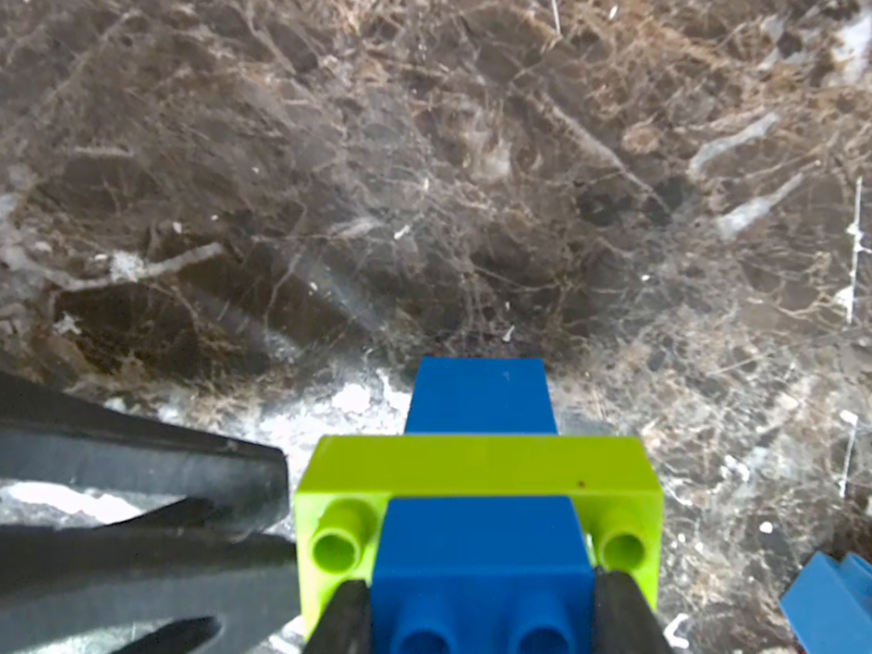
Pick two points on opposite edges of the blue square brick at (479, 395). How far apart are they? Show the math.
Physical size ≈ 3.0 cm
Edges: (411, 395), (548, 395)
Size in the image = 548 - 411 = 137 px
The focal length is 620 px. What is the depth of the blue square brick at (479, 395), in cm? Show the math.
Depth = focal length * physical size / size in the image = 620 * 3.0 / 137 = 13.6 cm
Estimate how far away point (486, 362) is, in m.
0.155
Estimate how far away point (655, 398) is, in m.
0.166
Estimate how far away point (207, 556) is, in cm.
10.5
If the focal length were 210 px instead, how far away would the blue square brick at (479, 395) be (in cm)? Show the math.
Depth = focal length * physical size / size in the image = 210 * 3.0 / 137 = 4.6 cm
